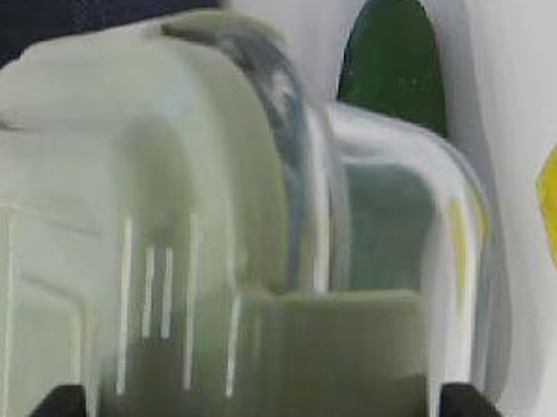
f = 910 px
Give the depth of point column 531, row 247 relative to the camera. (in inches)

About 12.7 inches.

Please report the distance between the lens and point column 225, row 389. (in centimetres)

Roughly 10.0 centimetres.

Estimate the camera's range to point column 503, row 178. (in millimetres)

Somewhere near 336 millimetres.

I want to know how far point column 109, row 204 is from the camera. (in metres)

About 0.116 metres.

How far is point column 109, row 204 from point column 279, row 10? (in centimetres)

Looks like 36.1 centimetres.

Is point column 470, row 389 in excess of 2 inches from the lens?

yes

